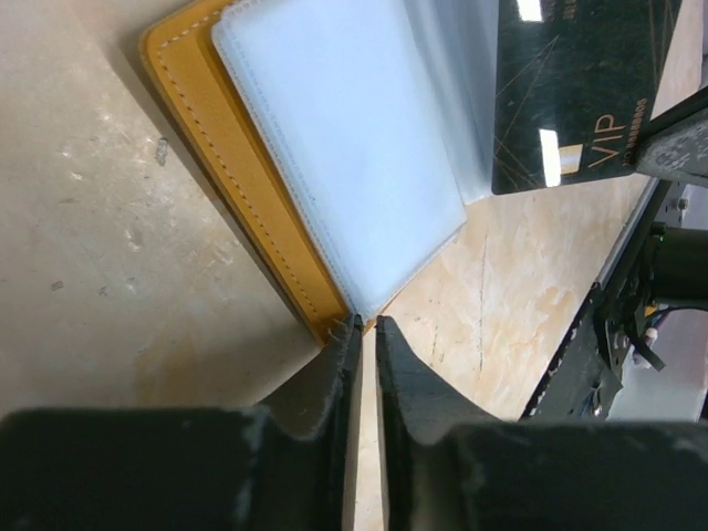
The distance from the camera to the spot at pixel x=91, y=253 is 10 cm.
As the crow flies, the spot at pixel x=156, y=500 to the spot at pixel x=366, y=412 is 15 cm.
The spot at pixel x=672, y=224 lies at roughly 42 cm from the camera.
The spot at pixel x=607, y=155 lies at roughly 16 cm from the camera.
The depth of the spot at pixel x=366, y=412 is 17 cm.
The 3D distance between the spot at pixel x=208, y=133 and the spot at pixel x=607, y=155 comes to 14 cm.
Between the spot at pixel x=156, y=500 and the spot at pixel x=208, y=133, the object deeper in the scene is the spot at pixel x=208, y=133.
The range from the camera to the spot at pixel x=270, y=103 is 11 cm.
